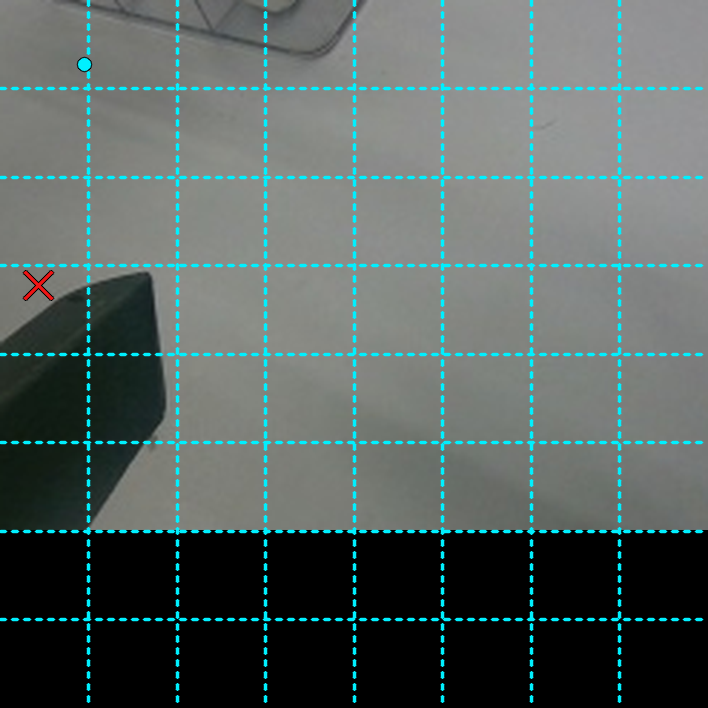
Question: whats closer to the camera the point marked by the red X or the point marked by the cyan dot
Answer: In the depth comparison of the point marked by the red X and the point marked by the cyan dot, the closer one is the point marked by the red X.

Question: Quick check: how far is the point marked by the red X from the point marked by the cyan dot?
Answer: The real-world distance between the point marked by the red X and the point marked by the cyan dot is approximately 89 mm.

